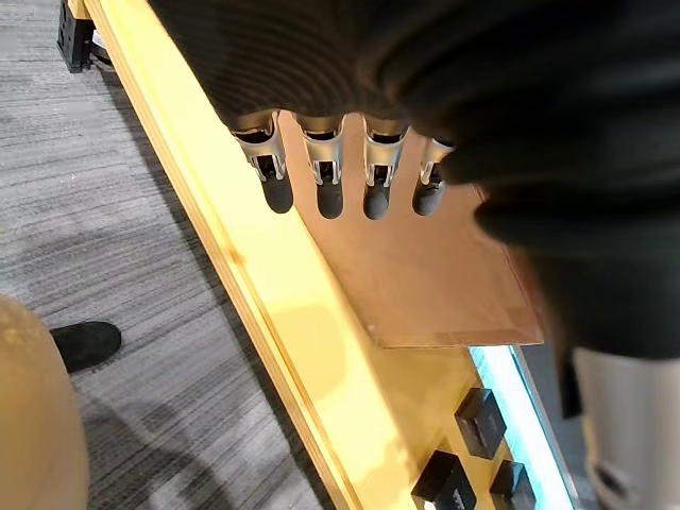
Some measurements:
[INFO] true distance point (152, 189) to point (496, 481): 97.6cm.
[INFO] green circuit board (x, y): Not found.
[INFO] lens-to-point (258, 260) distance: 46.3cm.
